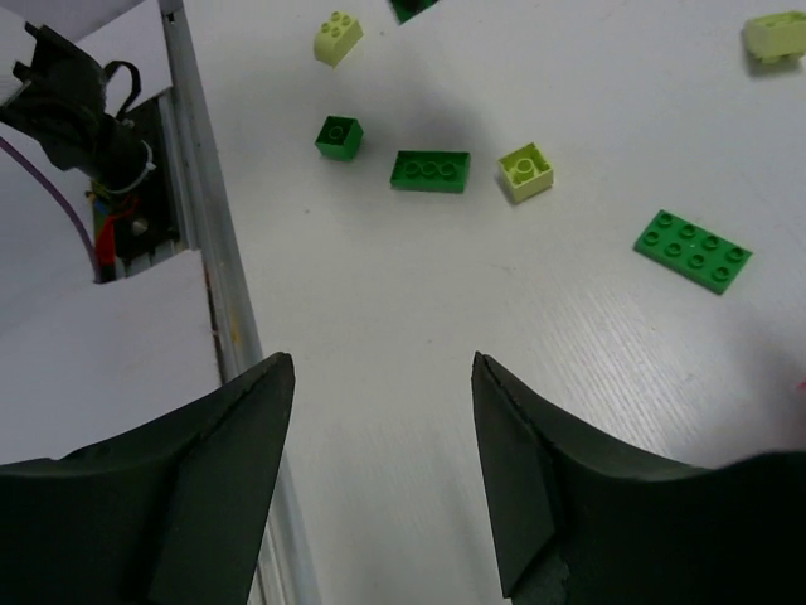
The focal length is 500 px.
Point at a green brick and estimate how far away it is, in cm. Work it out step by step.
Location: (686, 248)
Endpoints: (681, 274), (702, 230)
Apparent size = sqrt((702 - 681)^2 + (274 - 230)^2) = 49 px
Real size: about 3.4 cm
Depth = focal length * real size / apparent size = 500 * 3.4 / 49 = 34.7 cm
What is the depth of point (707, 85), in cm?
37.3
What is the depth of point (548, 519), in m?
0.075
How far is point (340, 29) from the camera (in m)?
0.492
